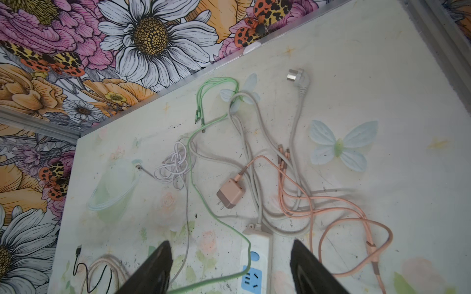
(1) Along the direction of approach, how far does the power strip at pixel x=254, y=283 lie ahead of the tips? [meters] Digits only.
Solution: 0.094
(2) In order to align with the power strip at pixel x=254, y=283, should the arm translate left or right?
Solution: right
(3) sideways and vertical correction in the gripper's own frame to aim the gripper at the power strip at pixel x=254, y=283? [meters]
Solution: right: 0.041 and down: 0.214
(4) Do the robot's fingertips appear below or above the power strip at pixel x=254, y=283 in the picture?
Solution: above
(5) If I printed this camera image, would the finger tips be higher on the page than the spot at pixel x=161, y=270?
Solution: yes
